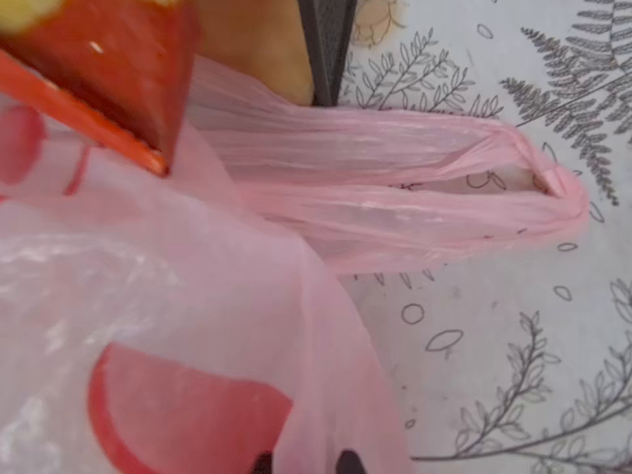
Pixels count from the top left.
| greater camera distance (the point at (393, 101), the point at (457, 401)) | the point at (393, 101) |
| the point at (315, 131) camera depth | 14.5 centimeters |
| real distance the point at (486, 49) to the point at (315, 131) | 6.4 centimeters |
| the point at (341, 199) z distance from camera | 13.6 centimeters |
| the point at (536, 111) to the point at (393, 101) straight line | 4.5 centimeters |
